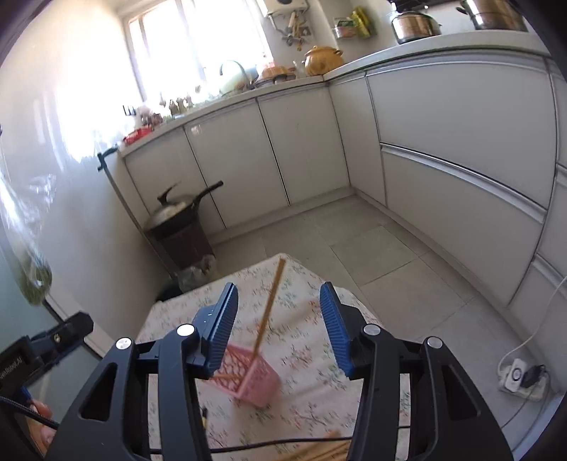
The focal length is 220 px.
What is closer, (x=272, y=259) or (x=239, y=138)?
(x=272, y=259)

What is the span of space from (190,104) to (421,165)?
159.6 centimetres

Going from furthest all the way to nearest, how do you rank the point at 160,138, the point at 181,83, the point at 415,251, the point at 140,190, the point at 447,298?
the point at 181,83 → the point at 140,190 → the point at 160,138 → the point at 415,251 → the point at 447,298

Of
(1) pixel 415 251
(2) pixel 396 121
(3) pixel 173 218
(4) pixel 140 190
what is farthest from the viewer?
(4) pixel 140 190

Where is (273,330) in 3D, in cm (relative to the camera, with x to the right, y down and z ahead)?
(-1.1, 18.8, 39.8)

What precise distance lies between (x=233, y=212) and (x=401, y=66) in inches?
43.16

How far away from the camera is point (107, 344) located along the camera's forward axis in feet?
1.313

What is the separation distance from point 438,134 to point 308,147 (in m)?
0.759

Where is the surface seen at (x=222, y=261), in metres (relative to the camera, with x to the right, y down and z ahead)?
(-0.318, 0.152, 1.175)

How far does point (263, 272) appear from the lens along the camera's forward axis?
1.809 feet

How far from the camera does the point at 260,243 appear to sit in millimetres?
1213

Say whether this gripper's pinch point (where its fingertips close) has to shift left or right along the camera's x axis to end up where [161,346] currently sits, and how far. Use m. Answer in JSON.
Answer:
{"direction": "left", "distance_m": 0.045}

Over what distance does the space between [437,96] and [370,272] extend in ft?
2.184

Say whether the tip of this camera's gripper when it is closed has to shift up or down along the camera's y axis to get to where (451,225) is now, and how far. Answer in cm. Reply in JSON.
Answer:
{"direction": "up", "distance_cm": 6.5}

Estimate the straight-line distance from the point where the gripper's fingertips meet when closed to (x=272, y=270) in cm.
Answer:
42.4

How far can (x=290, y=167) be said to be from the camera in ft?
3.859

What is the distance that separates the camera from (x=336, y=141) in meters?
1.141

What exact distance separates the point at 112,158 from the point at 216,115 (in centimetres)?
59.7

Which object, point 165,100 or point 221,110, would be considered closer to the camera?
point 221,110

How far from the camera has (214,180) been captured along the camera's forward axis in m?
1.121

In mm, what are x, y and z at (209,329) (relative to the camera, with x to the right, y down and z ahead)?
(-28, 38, 78)

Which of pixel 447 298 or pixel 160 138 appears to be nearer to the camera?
pixel 447 298

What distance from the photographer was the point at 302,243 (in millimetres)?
1100

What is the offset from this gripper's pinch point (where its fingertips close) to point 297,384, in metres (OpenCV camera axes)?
(0.028, 0.208, 0.164)

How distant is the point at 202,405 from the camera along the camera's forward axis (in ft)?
0.938

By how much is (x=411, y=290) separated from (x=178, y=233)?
3.238 ft

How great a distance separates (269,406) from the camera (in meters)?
0.271
